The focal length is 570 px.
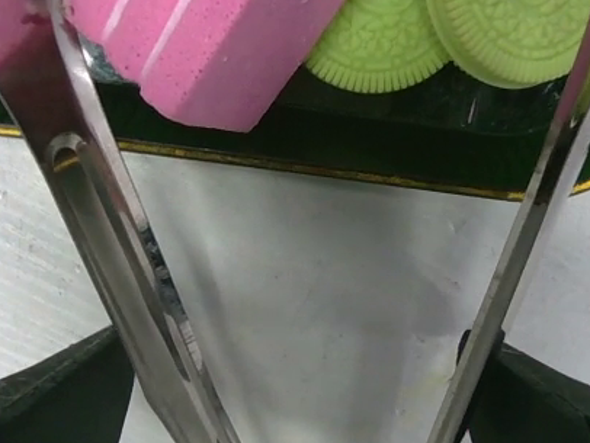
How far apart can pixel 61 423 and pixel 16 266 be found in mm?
65

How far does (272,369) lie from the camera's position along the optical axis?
0.524 feet

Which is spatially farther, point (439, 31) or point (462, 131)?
point (462, 131)

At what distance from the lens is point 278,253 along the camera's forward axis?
0.488 feet

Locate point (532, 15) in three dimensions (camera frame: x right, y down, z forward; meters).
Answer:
(0.046, -0.039, 0.111)

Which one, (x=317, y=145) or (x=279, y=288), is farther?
(x=279, y=288)

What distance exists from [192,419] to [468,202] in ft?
0.274

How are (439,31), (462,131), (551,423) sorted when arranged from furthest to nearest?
(462,131), (439,31), (551,423)

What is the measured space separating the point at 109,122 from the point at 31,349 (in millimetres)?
77

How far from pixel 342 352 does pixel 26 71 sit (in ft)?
0.346

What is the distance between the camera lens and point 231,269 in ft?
0.494

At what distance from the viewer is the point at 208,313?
155 mm

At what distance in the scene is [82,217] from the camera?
0.305 ft

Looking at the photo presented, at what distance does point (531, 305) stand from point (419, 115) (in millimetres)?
61

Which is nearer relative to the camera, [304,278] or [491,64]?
[491,64]

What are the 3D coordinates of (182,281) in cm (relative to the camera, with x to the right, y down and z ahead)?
(-3.0, 1.6, 15.2)

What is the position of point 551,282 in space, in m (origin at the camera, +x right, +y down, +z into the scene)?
(0.068, 0.016, 0.148)

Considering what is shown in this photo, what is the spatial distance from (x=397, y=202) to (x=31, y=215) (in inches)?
3.68

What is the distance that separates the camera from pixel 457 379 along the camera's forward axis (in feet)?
0.468

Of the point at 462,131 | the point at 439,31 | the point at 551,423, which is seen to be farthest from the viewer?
the point at 462,131

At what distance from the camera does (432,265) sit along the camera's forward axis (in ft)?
0.485

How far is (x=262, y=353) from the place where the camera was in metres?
0.158

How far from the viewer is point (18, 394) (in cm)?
9.4
